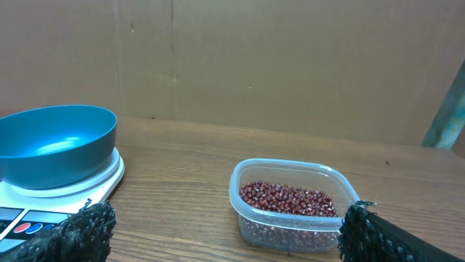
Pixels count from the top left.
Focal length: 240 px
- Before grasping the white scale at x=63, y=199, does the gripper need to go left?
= yes
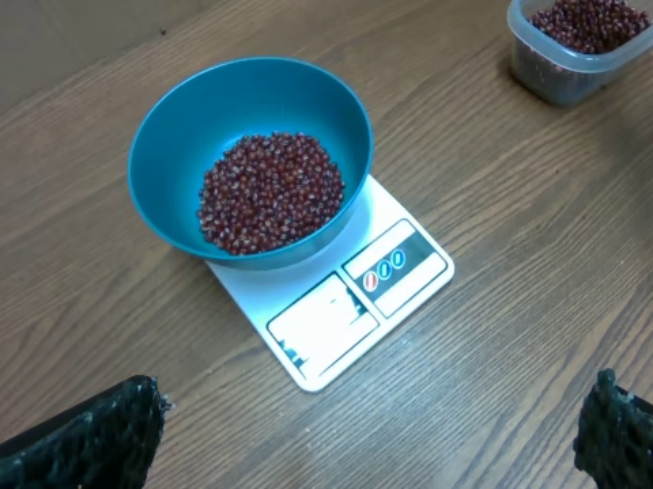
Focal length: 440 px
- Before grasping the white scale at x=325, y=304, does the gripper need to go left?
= yes
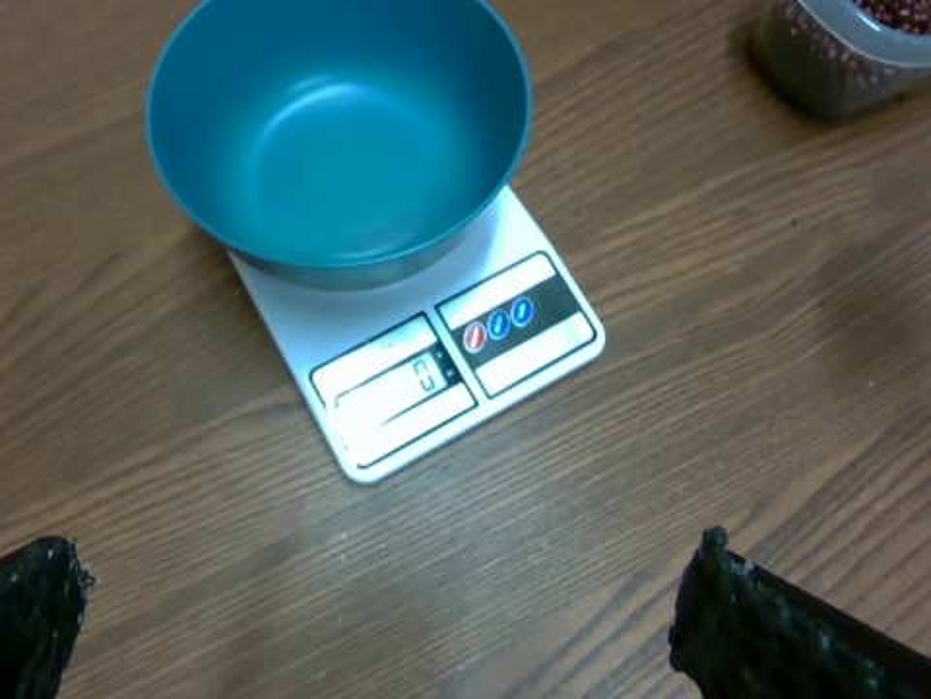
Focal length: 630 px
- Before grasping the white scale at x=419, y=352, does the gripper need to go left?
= no
